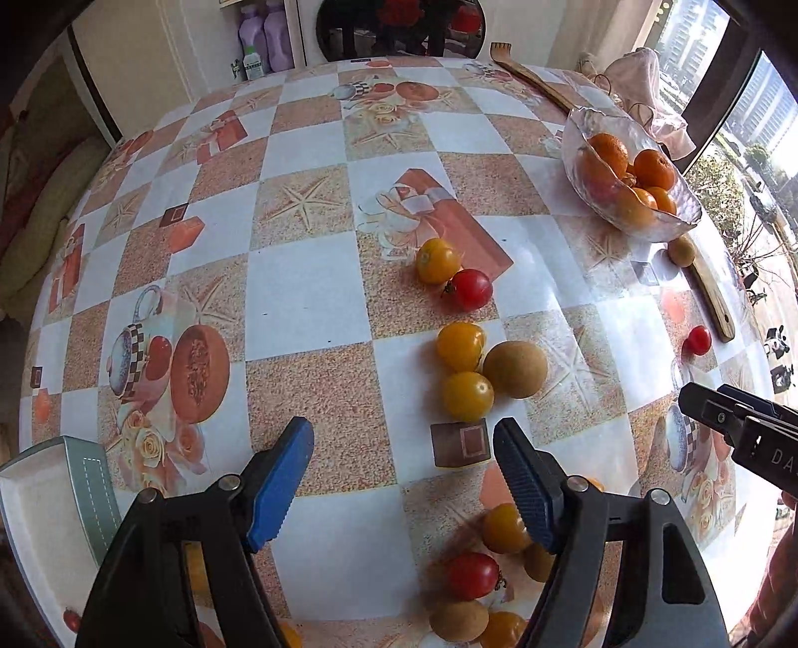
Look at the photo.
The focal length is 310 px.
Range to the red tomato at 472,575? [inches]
3.6
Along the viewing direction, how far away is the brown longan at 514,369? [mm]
119
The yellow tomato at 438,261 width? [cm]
2.2
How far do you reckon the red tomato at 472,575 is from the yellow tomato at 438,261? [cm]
13.6
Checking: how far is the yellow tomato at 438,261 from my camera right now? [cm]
13.7
